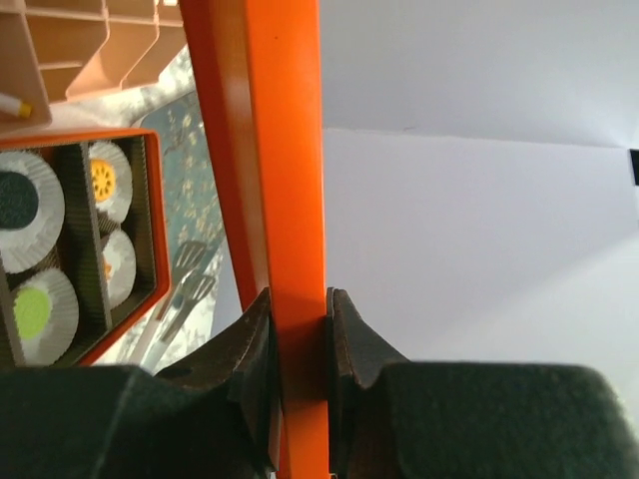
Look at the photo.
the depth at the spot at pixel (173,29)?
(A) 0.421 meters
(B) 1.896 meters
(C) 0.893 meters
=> (A) 0.421 meters
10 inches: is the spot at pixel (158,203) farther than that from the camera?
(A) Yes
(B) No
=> (A) Yes
